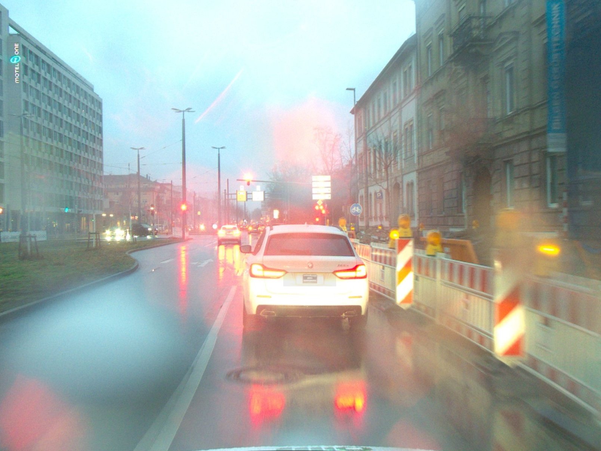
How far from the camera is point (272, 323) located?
25.1 feet

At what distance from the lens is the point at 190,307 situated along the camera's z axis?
7.61 meters

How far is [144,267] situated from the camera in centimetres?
2088

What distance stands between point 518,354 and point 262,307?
3.14m

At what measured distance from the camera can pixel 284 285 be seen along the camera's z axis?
775 cm

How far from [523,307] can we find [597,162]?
35.1 feet

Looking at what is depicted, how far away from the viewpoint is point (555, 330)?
5392mm

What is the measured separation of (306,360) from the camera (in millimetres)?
7605

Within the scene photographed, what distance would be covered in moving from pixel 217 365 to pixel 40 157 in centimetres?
2272

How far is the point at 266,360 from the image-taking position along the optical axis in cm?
764

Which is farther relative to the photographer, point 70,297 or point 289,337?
point 70,297

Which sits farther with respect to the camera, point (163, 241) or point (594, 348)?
point (163, 241)

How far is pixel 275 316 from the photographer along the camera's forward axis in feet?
25.2

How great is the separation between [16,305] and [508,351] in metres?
8.41

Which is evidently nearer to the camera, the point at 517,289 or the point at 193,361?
the point at 517,289

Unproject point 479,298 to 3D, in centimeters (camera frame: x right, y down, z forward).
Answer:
(178, 70, 605)

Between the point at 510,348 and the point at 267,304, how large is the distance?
304cm

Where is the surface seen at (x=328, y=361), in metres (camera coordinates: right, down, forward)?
(0.35, 1.62, 7.61)

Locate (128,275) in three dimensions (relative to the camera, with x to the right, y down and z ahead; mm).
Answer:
(-4876, 1354, 17094)

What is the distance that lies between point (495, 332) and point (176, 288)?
12.3 ft

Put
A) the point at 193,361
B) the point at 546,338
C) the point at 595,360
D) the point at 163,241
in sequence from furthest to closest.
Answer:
the point at 163,241, the point at 193,361, the point at 546,338, the point at 595,360

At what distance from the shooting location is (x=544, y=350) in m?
5.81

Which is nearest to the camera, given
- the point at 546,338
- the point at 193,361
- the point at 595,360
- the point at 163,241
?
the point at 595,360
